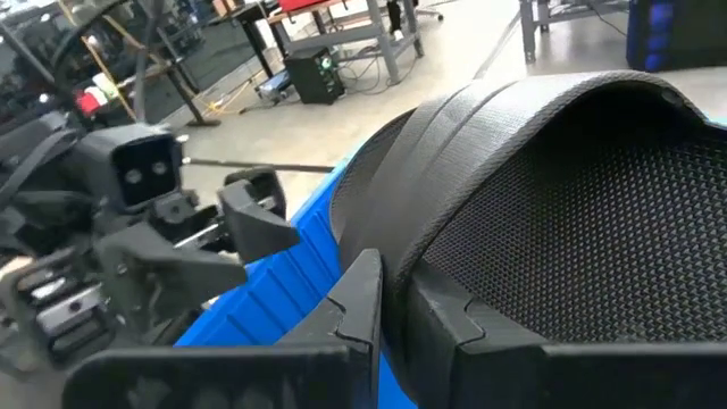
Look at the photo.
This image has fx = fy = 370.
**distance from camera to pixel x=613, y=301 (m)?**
approximately 0.120 m

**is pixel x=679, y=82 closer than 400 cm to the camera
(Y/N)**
Y

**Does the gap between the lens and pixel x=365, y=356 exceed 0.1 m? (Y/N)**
N

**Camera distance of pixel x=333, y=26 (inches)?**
approximately 137.9 in

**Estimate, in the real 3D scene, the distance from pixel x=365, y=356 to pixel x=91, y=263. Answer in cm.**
approximately 21.9 cm

